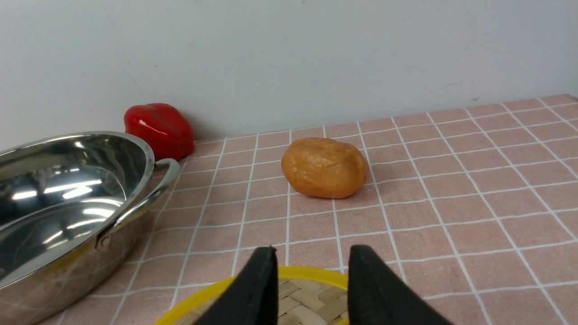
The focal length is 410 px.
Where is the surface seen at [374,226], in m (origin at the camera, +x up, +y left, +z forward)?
(-0.050, -0.068, 0.363)

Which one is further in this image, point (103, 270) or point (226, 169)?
point (226, 169)

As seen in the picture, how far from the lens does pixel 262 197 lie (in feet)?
1.435

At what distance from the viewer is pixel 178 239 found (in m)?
0.404

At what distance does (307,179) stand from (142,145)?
158 mm

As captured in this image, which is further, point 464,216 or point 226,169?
point 226,169

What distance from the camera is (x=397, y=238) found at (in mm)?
345

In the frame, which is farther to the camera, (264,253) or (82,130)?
(82,130)

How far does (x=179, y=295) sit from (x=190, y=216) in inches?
4.33

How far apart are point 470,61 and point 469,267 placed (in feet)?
0.955

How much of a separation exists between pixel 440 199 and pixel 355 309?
0.293 meters

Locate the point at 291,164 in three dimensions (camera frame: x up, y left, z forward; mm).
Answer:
(6, 6, 398)

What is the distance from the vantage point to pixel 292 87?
52.7 cm

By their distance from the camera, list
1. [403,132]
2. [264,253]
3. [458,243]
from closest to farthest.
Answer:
[264,253] → [458,243] → [403,132]

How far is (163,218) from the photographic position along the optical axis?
1.442ft

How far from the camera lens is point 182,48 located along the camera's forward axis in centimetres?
50.4

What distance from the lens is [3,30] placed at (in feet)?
1.644

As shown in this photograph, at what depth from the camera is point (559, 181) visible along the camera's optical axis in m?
0.363

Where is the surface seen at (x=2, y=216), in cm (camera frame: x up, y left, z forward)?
(-4.8, 30.1, 41.9)

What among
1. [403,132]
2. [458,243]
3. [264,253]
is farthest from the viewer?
[403,132]

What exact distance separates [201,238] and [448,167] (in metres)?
0.256

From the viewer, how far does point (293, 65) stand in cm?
51.0

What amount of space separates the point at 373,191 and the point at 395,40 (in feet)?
0.645
